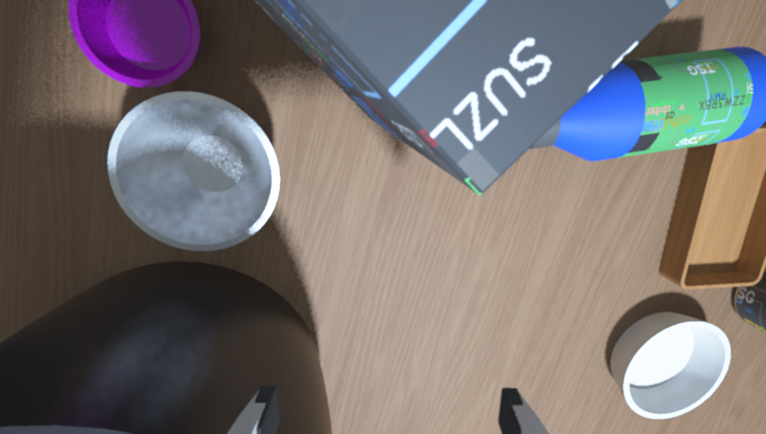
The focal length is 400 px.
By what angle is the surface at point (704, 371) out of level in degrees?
75

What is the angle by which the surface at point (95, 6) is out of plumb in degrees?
22

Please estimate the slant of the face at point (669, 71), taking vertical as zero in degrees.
44

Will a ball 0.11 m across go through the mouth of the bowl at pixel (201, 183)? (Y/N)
N

